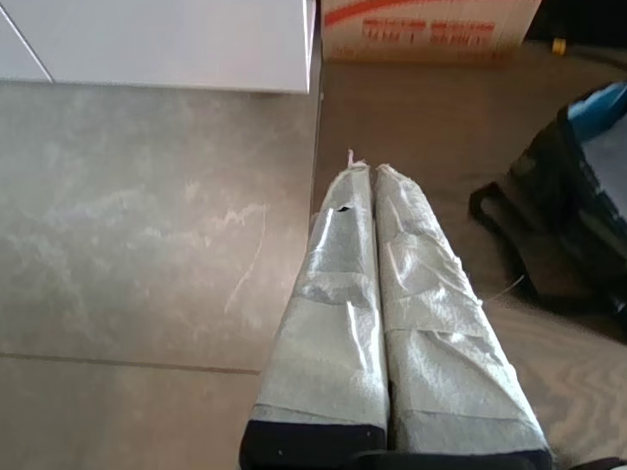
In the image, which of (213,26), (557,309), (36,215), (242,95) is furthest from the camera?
(242,95)

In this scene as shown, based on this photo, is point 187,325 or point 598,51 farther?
point 598,51

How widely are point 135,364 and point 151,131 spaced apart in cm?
34.8

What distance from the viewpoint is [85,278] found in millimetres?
748

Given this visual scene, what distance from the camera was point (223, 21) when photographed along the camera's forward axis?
0.609 metres

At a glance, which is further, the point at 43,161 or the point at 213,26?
the point at 43,161

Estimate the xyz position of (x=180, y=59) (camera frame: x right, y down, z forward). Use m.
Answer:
(-0.161, -0.218, 0.678)

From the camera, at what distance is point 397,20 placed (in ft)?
2.543

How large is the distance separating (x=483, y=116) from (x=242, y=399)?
53.6cm

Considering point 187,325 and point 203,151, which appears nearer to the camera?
point 187,325

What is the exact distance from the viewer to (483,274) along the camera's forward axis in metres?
0.742

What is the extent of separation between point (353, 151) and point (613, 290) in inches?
15.53

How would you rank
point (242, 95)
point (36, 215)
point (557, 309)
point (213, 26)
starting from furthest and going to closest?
1. point (242, 95)
2. point (36, 215)
3. point (557, 309)
4. point (213, 26)

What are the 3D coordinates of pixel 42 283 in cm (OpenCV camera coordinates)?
(-35.9, 6.4, 74.6)

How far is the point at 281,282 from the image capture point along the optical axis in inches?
29.32

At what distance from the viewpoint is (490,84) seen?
0.854 m

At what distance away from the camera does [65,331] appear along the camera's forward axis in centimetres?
71.9

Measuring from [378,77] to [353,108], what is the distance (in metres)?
0.072

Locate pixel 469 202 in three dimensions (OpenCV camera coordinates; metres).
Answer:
(0.226, -0.047, 0.780)

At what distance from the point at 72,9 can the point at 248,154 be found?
0.990 feet

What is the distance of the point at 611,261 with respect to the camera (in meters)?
0.624

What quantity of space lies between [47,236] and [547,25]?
80.6 cm

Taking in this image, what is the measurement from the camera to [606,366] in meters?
0.690
